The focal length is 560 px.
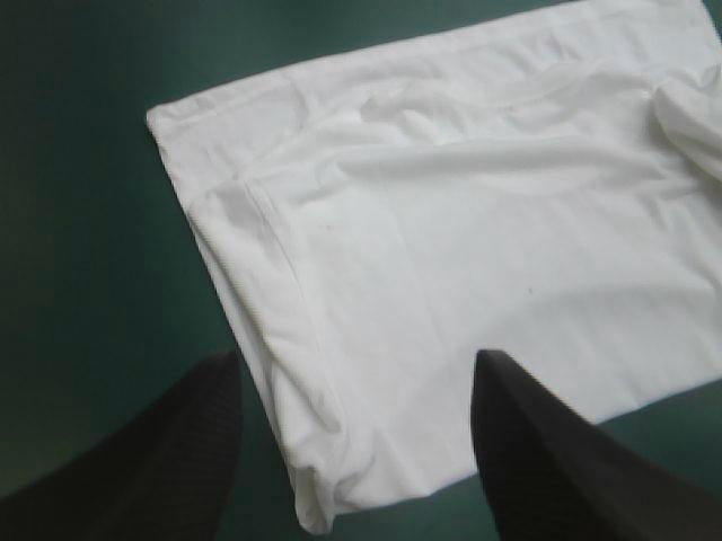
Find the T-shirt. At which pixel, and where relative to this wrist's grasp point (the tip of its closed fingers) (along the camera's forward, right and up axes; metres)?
[474,248], offset (0.300, 0.087, 0.027)

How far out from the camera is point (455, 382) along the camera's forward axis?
384 millimetres

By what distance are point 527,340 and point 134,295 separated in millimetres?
276

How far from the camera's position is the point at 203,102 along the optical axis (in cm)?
43.8

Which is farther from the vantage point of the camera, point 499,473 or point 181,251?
point 181,251

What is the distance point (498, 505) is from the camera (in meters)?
0.10

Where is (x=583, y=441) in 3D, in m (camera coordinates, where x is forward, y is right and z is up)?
(0.082, 0.033, -0.029)

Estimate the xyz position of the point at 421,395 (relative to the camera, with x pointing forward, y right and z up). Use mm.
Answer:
(377, 44, -103)

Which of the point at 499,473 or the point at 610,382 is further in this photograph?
the point at 610,382

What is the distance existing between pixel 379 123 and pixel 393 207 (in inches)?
2.91

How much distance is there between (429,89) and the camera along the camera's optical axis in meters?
0.46

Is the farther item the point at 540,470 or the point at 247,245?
the point at 247,245

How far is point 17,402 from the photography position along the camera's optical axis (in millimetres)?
354

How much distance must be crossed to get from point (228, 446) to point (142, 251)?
1.029ft

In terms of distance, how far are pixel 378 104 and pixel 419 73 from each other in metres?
0.05

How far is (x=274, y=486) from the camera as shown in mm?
357

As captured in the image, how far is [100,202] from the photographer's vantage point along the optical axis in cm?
40.3

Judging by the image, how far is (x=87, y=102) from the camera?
0.43 meters
